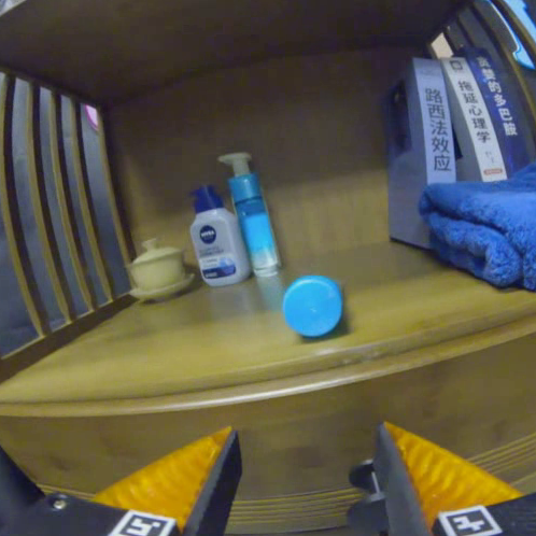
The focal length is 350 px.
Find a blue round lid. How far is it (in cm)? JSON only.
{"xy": [313, 305], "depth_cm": 18.1}
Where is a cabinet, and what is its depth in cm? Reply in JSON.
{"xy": [530, 381], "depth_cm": 15.5}
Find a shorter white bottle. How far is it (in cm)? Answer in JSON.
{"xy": [219, 239], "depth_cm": 41.1}
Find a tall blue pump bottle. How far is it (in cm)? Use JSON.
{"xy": [251, 213], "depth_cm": 42.6}
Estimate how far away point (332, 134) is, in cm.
46.5
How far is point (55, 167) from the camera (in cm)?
32.4
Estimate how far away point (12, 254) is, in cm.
24.6
